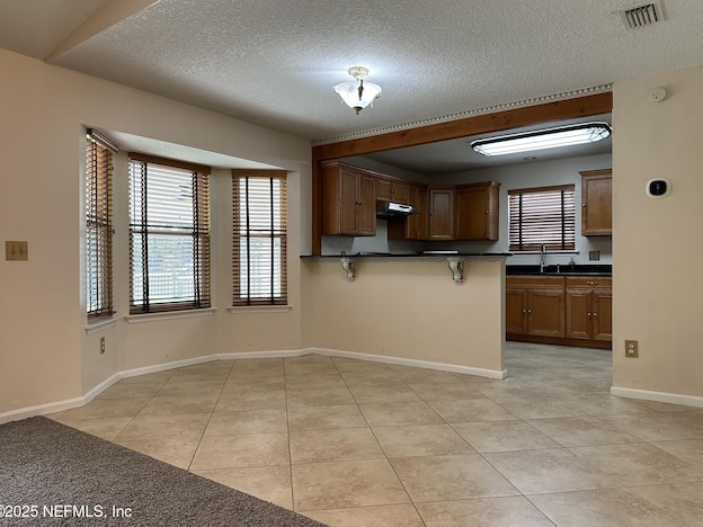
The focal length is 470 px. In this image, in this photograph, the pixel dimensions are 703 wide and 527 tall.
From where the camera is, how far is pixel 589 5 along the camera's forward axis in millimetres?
2466

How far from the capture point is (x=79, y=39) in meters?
2.86

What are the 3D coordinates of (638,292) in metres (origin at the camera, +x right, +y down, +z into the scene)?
(2.13, 0.21, 3.47)

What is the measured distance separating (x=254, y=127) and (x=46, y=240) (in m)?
2.18

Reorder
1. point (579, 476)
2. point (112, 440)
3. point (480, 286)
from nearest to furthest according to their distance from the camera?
point (579, 476) < point (112, 440) < point (480, 286)

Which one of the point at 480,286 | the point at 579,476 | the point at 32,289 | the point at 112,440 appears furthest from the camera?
the point at 480,286

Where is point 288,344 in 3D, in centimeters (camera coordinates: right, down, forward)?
(-68, 88, 511)

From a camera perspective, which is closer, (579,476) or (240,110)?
(579,476)

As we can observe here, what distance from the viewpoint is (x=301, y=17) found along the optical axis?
2589 mm

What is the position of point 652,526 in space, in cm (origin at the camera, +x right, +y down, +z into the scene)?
(113, 99, 175)

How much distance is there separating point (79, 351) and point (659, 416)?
3.97 m

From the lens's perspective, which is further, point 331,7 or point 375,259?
point 375,259

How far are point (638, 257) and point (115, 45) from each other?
12.7ft

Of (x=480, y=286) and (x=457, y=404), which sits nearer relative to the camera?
(x=457, y=404)

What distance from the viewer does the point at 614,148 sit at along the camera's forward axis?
356cm

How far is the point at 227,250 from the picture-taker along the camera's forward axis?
488cm

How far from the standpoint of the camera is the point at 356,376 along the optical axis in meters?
4.17

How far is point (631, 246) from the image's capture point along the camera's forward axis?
3494 millimetres

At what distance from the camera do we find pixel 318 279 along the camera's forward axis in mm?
5242

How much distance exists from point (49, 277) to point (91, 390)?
91cm

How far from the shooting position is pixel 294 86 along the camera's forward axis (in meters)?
3.62

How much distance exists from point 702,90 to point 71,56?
4.26 meters

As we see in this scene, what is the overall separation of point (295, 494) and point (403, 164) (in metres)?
5.18
